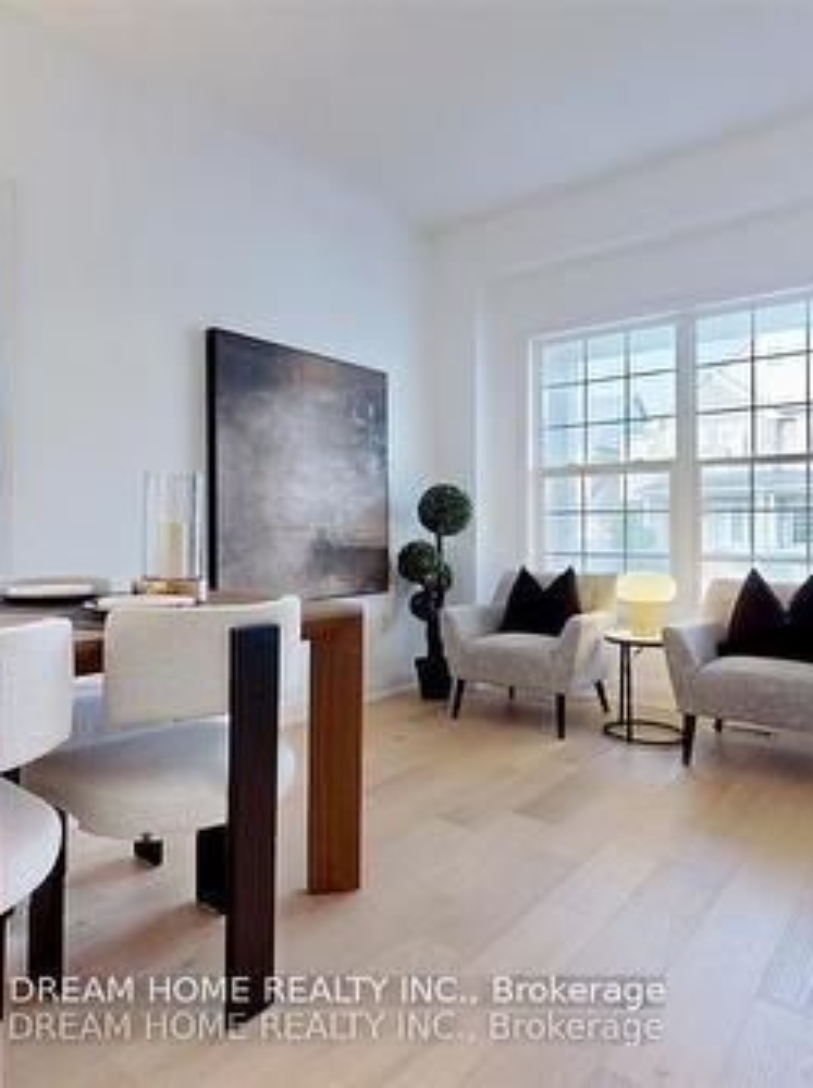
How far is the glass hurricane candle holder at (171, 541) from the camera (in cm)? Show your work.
Edge pixels: (169, 472), (169, 590)
Physical size ~ 30.4 cm
Size in the image = 590 - 472 = 118 px
Focal length ~ 740 px
Distance = focal length * physical size / size in the image = 740 * 30.4 / 118 = 190.6 cm
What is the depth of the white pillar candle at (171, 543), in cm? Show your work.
Edge pixels: (171, 516), (170, 578)
Physical size ~ 15.9 cm
Size in the image = sqrt((171 - 170)**2 + (578 - 516)**2) = 62 px
Distance = focal length * physical size / size in the image = 740 * 15.9 / 62 = 189.8 cm
